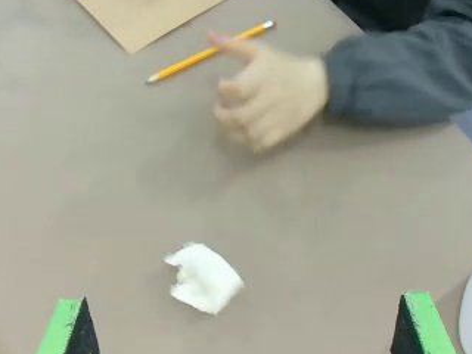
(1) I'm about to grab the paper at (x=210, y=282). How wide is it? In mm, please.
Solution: 67 mm
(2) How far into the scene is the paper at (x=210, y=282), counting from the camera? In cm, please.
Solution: 48.8 cm
